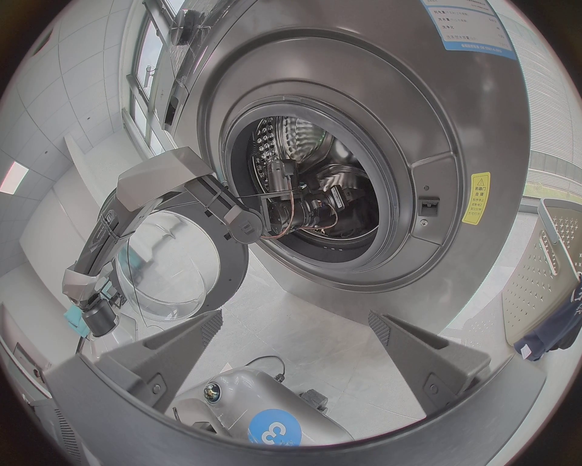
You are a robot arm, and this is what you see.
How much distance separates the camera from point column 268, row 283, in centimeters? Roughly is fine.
78 cm
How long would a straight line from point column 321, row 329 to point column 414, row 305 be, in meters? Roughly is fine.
0.36 m
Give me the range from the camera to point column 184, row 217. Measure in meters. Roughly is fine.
0.32 m
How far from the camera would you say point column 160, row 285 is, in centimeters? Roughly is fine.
35 cm
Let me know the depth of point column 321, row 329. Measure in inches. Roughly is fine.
20 in
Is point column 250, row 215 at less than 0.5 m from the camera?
yes
